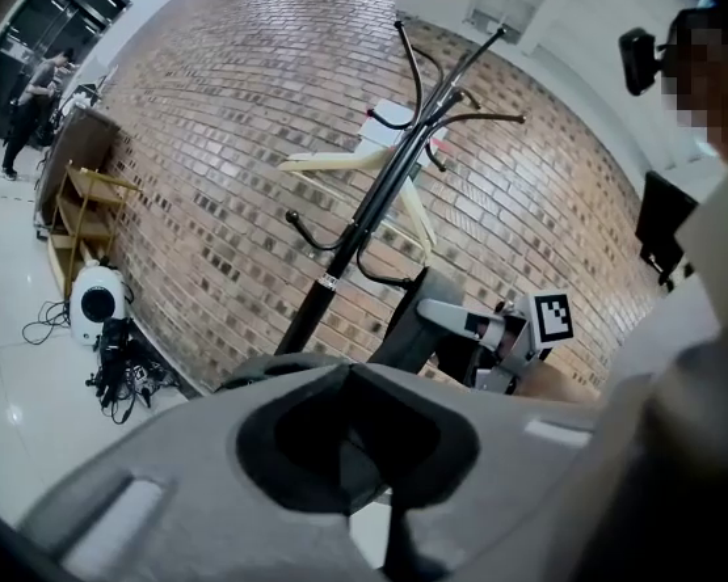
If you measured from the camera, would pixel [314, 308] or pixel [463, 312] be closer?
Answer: pixel [463, 312]
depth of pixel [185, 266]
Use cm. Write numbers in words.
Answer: sixty-nine centimetres
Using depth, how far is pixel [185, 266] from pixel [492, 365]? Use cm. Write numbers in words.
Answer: one hundred eight centimetres
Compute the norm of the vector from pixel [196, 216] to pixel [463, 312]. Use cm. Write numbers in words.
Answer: one hundred two centimetres
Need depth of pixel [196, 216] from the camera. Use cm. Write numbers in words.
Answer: sixty-seven centimetres
